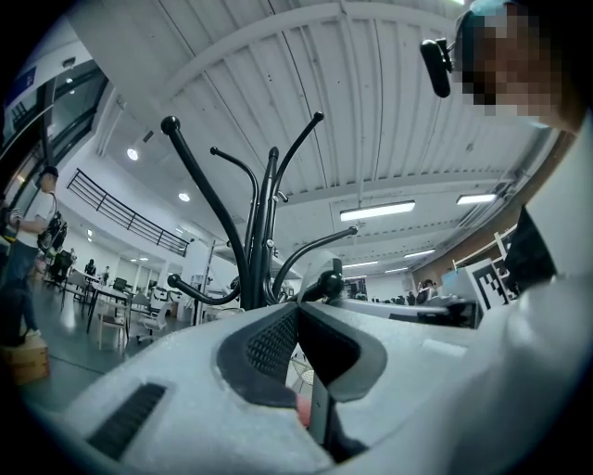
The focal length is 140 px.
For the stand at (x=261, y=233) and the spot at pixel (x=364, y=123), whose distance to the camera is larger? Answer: The spot at pixel (x=364, y=123)
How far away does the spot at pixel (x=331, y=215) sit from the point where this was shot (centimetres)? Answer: 261.5 centimetres
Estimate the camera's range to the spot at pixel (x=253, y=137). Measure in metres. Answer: 1.314 metres
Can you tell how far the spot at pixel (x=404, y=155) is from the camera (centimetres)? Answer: 140.5 centimetres
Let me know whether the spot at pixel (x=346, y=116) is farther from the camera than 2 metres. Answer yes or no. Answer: No
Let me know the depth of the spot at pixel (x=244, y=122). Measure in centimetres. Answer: 115.3 centimetres
